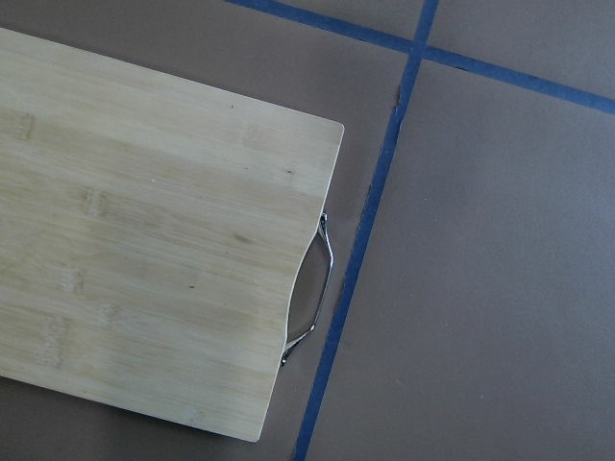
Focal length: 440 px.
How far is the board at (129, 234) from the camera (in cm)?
31.8
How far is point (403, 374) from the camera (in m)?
0.337
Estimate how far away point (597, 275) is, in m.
0.338
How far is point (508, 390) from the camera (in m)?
0.339
